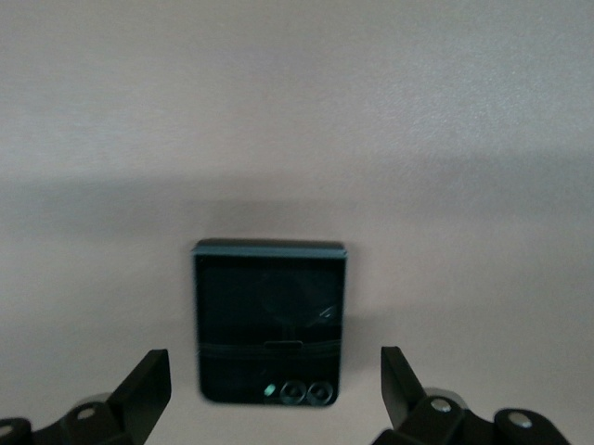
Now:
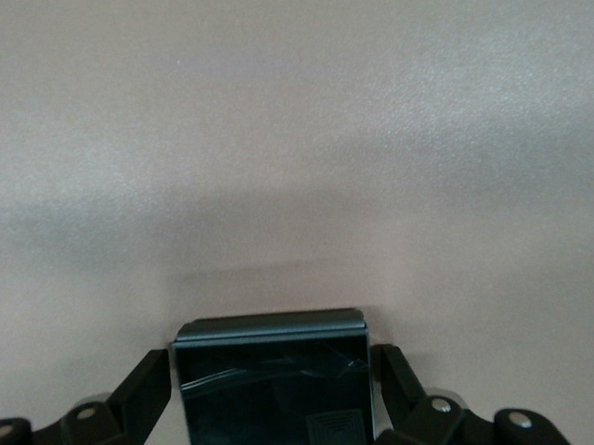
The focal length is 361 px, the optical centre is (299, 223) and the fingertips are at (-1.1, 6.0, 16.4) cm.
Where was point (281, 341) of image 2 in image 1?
[278, 256]
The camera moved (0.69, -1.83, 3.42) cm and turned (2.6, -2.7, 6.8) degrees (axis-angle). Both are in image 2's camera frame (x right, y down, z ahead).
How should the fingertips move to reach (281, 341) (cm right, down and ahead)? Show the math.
Same point in image 1: (278, 256)
Lens distortion: small
With the camera's turn undone = (278, 256) rotated by (-2.6, 2.7, -6.8) degrees = (300, 274)
Disparity in y = 274 - 341 = -67 px
Pixels from centre = 274 - 223 = 51 px
Depth = (focal length * move down - pixels from centre * move ahead) / disparity = (361 * (-1.83) - 51 * 3.42) / (-67) = (-660.63 - 174.42) / (-67) = -835.05 / (-67) = 12.5 cm
Right of the camera = (x - centre x) * depth / focal length = (281 - 299) * 12.5 / 361 = -0.6 cm
Down from the camera = (y - centre y) * depth / focal length = (341 - 223) * 12.5 / 361 = 4.1 cm
Offset = (right, down, depth) - fingertips = (-0.6, 4.1, 12.5) - (-1.1, 6.0, 16.4) = (0.5, -1.9, -3.9) cm
Between the fingers? no
